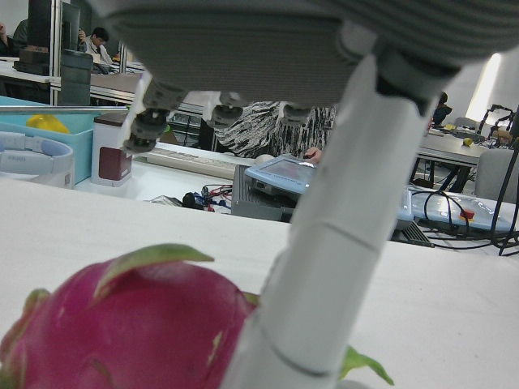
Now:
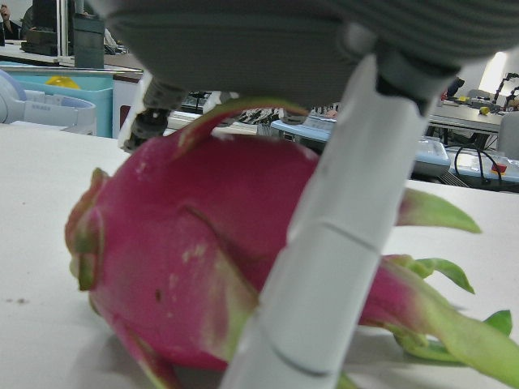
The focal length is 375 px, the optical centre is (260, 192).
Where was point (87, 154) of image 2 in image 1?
[56, 213]
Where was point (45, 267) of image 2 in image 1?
out of view
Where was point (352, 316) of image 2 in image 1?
out of view
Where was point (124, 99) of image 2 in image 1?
[104, 140]
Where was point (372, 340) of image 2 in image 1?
out of view
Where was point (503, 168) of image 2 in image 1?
[471, 214]
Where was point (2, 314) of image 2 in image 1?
out of view
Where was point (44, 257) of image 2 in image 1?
out of view
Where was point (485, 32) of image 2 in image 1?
on the gripper
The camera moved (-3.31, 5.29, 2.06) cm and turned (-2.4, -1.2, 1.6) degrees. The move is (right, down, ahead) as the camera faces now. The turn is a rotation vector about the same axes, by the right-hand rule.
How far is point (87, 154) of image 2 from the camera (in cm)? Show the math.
In image 1: (56, 213)
Lens distortion: small
With the camera's turn undone = (56, 213) rotated by (2.4, 1.2, -1.6) degrees = (67, 203)
Parallax in y = 203 - 154 = 49 px
Pixels from centre = 203 - 192 = 11 px
Depth = (focal length · move down - pixels from centre · move ahead) / parallax = (375 · 5.29 - 11 · 2.06) / 49 = (1983.75 - 22.66) / 49 = 1961.09 / 49 = 40.0 cm
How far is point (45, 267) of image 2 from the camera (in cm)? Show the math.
In image 1: out of view, so can't triangulate
Depth by eye ≈ 21.2 cm
